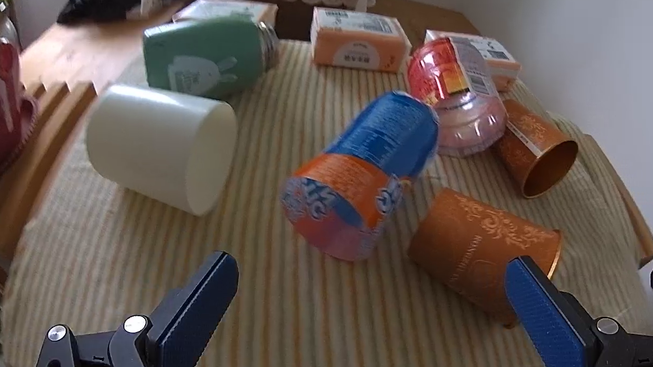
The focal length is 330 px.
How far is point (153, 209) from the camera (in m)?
0.194
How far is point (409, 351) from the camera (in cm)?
17.4
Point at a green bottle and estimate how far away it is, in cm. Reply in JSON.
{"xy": [207, 56], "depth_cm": 23.6}
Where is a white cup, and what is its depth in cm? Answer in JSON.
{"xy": [159, 144], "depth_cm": 15.6}
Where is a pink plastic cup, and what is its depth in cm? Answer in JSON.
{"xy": [455, 93], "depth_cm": 25.9}
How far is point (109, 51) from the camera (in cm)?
78.5
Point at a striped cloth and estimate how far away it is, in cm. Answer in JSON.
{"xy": [318, 327], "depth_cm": 17.3}
